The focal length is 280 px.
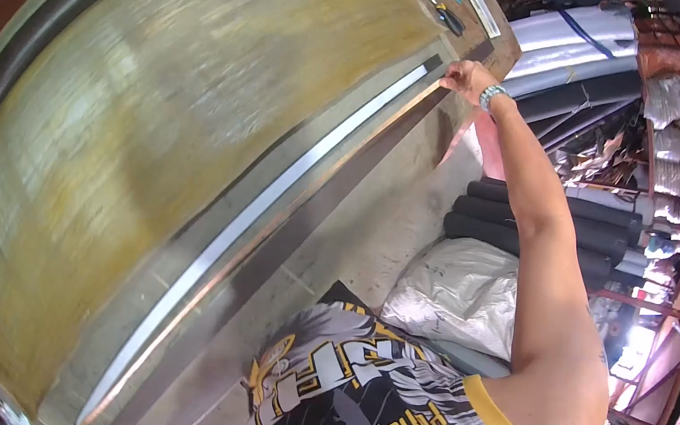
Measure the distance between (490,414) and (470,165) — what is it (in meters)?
2.116

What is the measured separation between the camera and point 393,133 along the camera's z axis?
1.782 ft

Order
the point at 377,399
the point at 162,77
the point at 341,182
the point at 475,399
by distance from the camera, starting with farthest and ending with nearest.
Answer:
the point at 341,182, the point at 162,77, the point at 377,399, the point at 475,399

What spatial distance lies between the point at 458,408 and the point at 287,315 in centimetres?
36.9

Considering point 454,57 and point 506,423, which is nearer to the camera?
point 506,423

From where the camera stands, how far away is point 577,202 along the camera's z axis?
4.007ft

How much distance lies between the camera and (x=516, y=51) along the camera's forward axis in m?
0.822

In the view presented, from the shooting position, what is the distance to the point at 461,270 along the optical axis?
4.456 ft

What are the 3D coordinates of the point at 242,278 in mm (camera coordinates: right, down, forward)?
(-167, 112, 436)

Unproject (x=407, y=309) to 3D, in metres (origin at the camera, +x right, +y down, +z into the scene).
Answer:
(0.382, 0.542, 1.451)

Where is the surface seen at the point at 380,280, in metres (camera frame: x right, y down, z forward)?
(0.242, 0.409, 1.605)

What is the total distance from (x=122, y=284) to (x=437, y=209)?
1797mm

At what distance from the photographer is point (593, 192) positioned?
1344mm

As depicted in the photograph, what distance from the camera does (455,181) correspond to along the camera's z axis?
6.227ft

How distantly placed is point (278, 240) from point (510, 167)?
393mm

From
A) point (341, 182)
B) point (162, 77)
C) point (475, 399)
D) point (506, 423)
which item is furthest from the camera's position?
point (341, 182)

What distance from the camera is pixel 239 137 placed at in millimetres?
411

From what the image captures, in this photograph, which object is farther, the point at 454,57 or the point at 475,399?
the point at 454,57

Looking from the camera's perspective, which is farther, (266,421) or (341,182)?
(341,182)

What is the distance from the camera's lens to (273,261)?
46.4 centimetres

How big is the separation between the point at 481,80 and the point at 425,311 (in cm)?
128.1

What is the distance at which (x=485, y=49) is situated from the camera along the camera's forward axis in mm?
715

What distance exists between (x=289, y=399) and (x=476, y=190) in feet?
6.462
